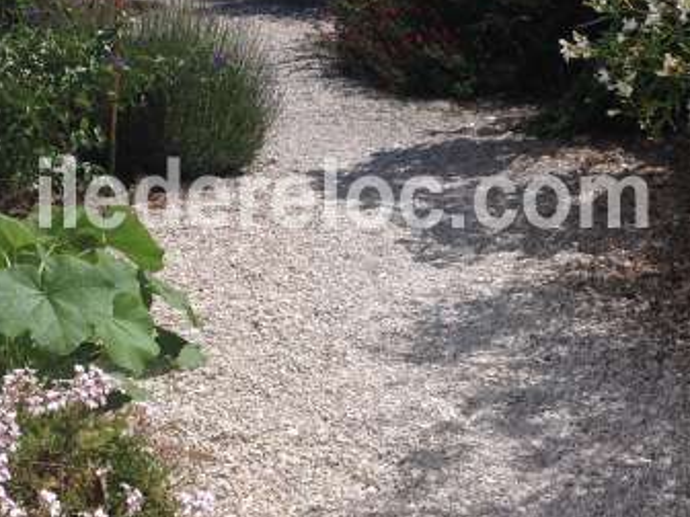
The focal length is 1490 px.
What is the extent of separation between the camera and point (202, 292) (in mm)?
5683

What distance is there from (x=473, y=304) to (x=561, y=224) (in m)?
1.11

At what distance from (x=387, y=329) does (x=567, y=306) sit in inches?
27.4

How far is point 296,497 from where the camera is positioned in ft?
13.4

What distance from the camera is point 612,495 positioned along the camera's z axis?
13.2 feet

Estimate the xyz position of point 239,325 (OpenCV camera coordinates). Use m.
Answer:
(-0.38, 0.24, 5.36)

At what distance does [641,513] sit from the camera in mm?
3921

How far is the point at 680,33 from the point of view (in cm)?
608

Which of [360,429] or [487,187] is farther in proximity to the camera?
[487,187]

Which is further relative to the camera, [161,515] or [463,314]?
[463,314]

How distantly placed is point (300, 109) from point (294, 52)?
2.07m

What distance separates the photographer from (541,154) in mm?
7722

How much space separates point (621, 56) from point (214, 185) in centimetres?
203

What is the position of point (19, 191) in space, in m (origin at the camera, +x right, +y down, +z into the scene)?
(-1.45, -0.30, 6.64)

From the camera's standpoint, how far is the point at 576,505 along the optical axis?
3.99 metres

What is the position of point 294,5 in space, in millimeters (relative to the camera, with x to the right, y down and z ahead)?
(-460, -2320, 13521)

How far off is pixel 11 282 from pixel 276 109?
3.90 meters

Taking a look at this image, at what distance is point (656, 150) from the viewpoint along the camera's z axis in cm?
763

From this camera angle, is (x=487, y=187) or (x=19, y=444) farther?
(x=487, y=187)

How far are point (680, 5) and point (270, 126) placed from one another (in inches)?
127

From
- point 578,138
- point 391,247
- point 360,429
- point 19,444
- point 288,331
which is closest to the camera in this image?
point 19,444

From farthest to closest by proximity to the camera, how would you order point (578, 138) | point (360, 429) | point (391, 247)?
point (578, 138) > point (391, 247) > point (360, 429)

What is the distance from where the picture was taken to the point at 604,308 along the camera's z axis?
17.9 feet
